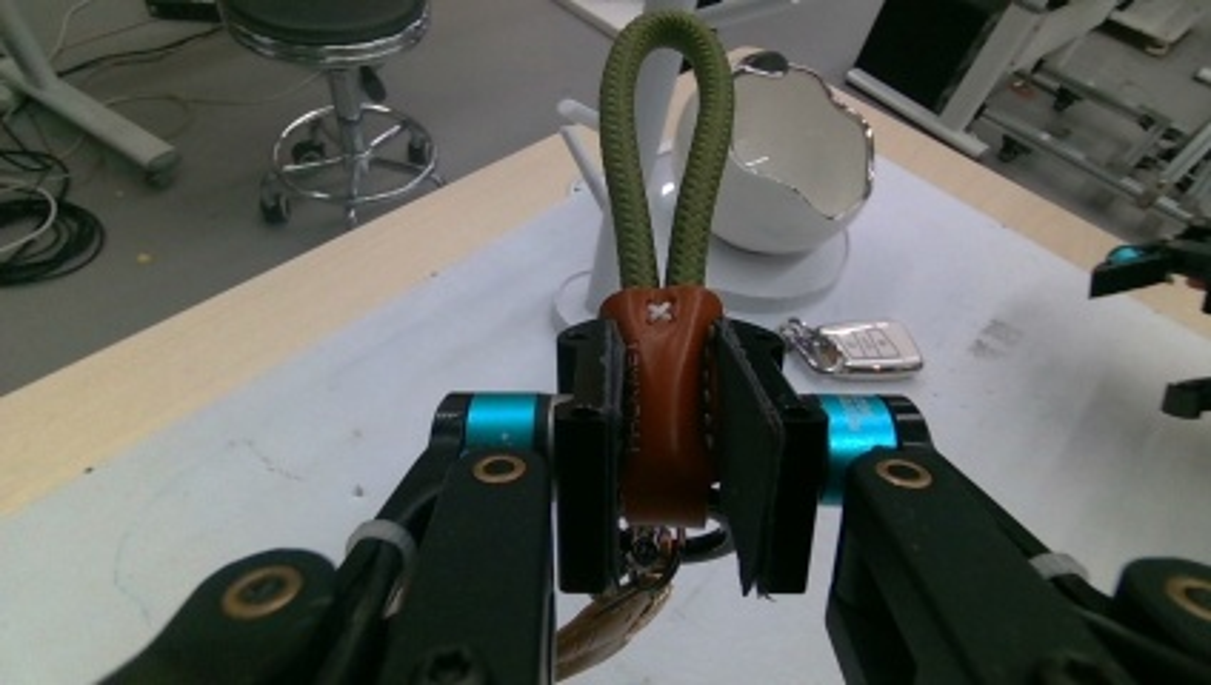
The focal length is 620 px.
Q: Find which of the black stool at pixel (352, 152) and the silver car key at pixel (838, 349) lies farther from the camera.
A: the black stool
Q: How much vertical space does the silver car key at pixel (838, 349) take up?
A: 1.6 cm
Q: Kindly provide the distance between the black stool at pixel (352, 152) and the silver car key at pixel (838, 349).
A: 113.8 cm
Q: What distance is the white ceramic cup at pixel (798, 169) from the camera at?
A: 44.7 cm
